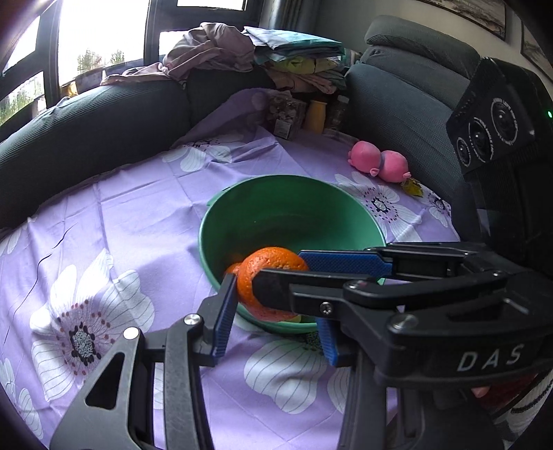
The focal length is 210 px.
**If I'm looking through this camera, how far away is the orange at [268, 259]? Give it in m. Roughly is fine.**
0.11 m.

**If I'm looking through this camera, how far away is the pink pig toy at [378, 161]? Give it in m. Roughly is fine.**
0.50 m.

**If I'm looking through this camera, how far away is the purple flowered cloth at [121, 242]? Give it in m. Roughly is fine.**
0.25 m.

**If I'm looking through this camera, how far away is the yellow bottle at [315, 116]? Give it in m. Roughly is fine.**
0.64 m.

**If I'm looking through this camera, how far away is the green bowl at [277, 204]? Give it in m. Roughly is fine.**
0.30 m.

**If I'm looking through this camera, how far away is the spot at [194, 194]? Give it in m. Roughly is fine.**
0.35 m.

